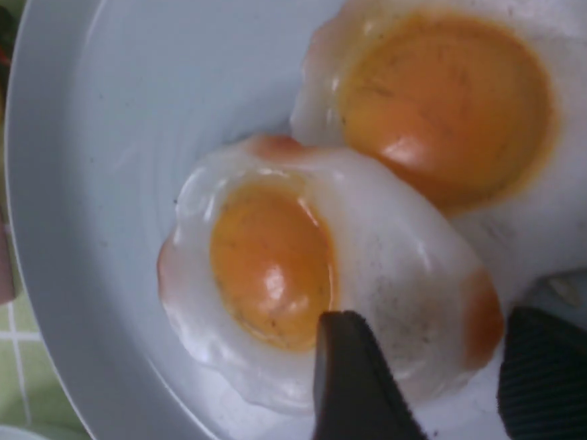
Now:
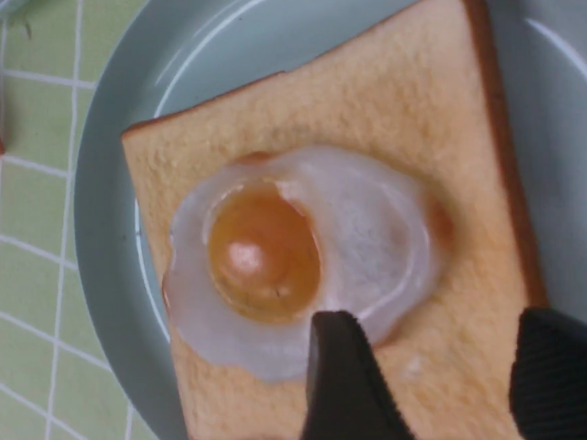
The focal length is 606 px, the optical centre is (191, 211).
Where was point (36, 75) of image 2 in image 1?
out of view
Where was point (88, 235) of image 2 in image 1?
out of view
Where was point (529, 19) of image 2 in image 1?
out of view
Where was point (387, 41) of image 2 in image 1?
out of view
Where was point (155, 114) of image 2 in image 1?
out of view
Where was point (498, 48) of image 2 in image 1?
out of view
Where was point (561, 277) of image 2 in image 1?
out of view
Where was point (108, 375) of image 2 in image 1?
out of view
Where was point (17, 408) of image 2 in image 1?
out of view
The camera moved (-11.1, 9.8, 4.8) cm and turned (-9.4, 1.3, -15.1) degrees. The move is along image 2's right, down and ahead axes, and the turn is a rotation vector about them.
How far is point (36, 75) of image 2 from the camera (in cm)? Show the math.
In image 1: out of view, so can't triangulate
Depth ≈ 26.8 cm
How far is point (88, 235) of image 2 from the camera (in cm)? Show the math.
In image 1: out of view, so can't triangulate
Depth ≈ 23.6 cm
